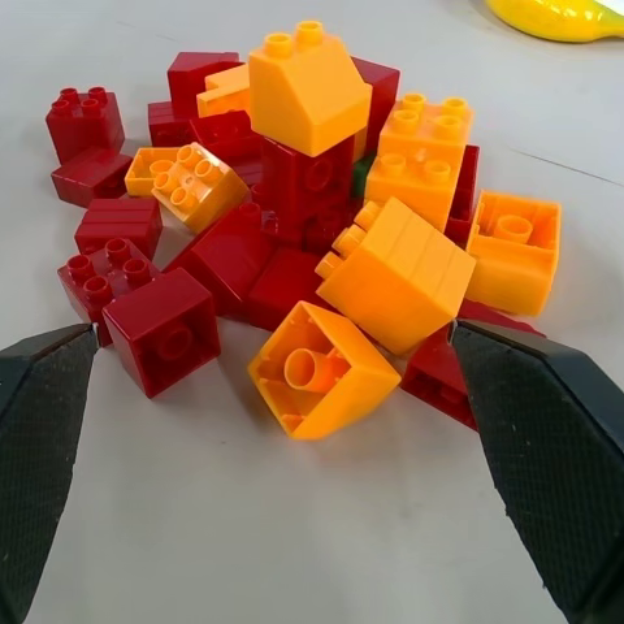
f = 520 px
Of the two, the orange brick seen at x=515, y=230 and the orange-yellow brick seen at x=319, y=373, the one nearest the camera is the orange-yellow brick.
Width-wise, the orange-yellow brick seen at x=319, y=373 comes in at 0.035 m.
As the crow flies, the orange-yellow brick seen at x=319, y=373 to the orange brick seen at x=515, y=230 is 0.106 m.
